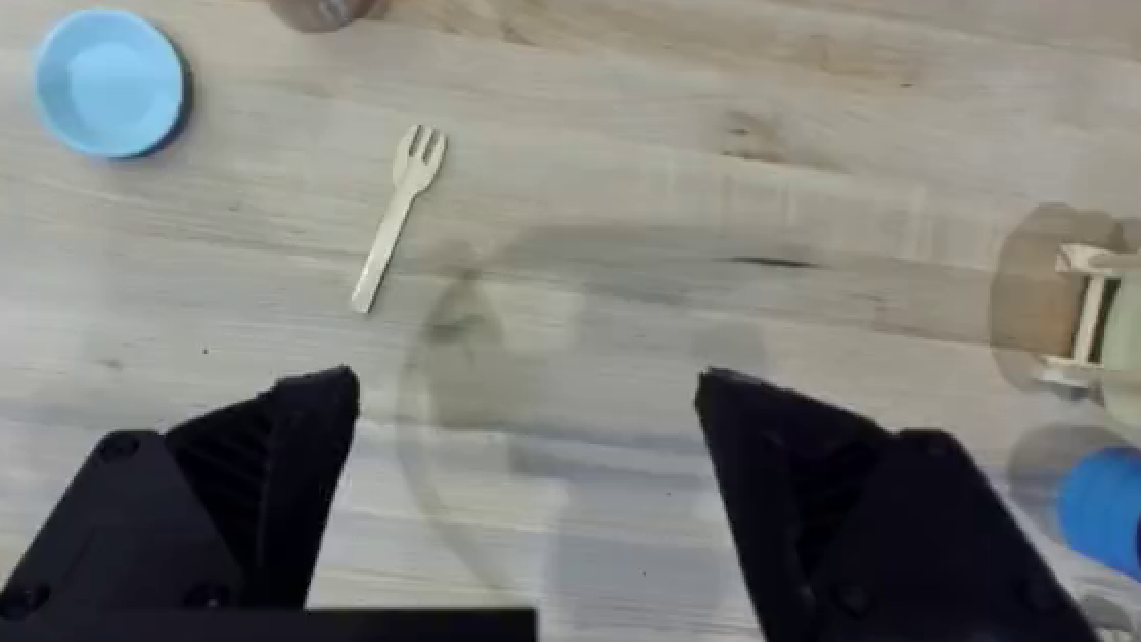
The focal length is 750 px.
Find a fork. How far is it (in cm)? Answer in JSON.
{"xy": [422, 148], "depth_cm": 42.5}
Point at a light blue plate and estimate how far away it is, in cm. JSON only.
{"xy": [109, 68], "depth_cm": 41.1}
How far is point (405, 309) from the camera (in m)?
0.435
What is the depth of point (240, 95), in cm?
42.0
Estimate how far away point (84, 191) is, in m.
0.419
